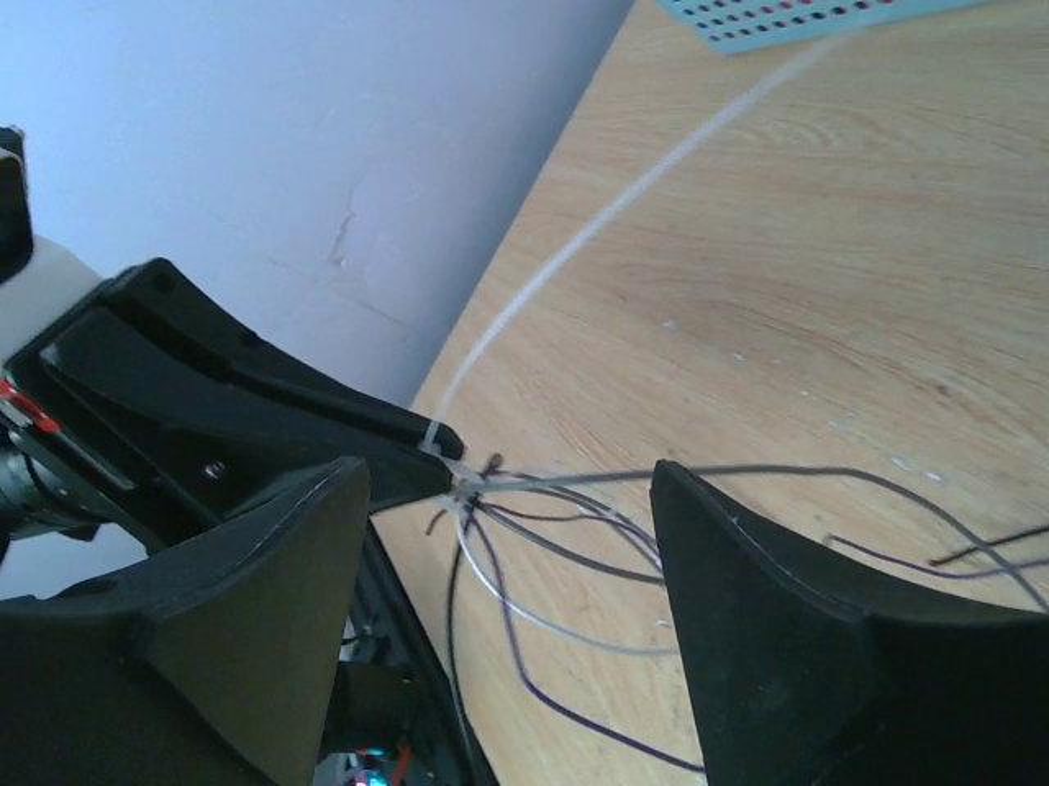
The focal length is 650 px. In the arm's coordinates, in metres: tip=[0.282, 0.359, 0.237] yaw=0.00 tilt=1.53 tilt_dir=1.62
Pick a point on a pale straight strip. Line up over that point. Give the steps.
Pale straight strip: pixel (803, 61)
Where the gripper would land: (936, 638)
Offset right in the picture ≈ 0.054 m (as if seen from straight overhead; perspective puts the point's pixel left of the landing spot)
Offset up in the picture ≈ 0.363 m
Picture right, in the arm's axes = (cos(yaw), sin(yaw)) = (cos(0.00), sin(0.00)) = (1.000, 0.000)
Picture up, in the arm's axes = (-sin(yaw), cos(yaw)) = (0.000, 1.000)
Move = offset right · picture right + offset up · picture up = 0.054 · (1.000, 0.000) + 0.363 · (0.000, 1.000) = (0.054, 0.363) m
Goal = tip + move = (0.282, 0.359) + (0.054, 0.363) = (0.336, 0.722) m
Distance to move = √(0.054² + 0.363²) = 0.367 m
Already lined up (within 0.02 m)? 0.367 ≥ 0.02, so no
